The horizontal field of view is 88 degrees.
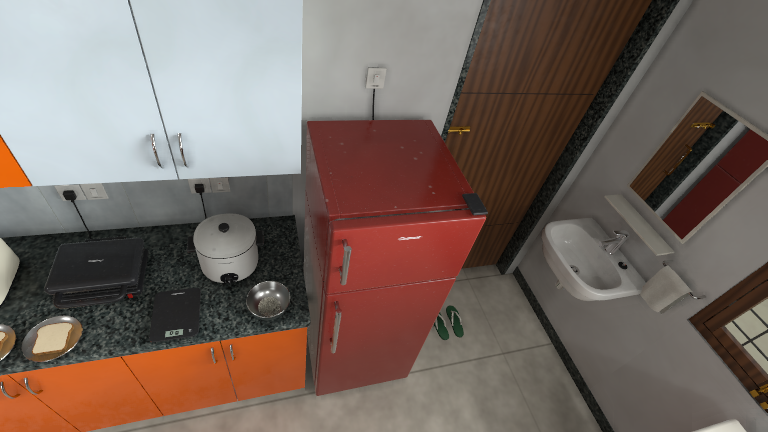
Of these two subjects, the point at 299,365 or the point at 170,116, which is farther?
the point at 299,365

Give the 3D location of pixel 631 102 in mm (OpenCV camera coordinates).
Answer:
(1267, -581, 2028)

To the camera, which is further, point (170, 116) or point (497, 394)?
point (497, 394)

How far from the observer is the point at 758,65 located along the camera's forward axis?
4.943 ft

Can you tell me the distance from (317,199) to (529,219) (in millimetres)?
1753

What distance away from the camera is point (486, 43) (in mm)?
1711

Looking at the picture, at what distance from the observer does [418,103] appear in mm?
1733

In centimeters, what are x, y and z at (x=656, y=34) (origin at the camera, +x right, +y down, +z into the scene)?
(122.7, -81.7, 178.3)

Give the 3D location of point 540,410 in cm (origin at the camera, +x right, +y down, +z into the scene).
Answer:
(95.1, 118.2, 240.7)

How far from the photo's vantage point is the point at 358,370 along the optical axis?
2.09 metres

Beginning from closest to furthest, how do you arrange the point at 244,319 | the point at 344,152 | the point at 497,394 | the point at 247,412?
the point at 344,152 → the point at 244,319 → the point at 247,412 → the point at 497,394

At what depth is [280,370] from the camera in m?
1.94

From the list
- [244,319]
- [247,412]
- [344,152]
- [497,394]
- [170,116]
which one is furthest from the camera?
[497,394]

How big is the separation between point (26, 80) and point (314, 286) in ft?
3.97

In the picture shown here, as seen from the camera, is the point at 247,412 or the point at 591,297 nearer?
the point at 591,297

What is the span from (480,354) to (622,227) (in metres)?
1.17

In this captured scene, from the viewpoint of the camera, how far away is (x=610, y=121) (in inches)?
84.07

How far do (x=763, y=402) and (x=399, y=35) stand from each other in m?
2.03

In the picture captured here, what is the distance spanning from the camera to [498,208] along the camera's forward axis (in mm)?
2614

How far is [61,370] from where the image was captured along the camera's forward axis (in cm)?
146.5

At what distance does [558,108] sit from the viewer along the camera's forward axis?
2.10m

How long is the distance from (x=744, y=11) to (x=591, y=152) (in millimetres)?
886

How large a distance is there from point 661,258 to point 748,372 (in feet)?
1.81
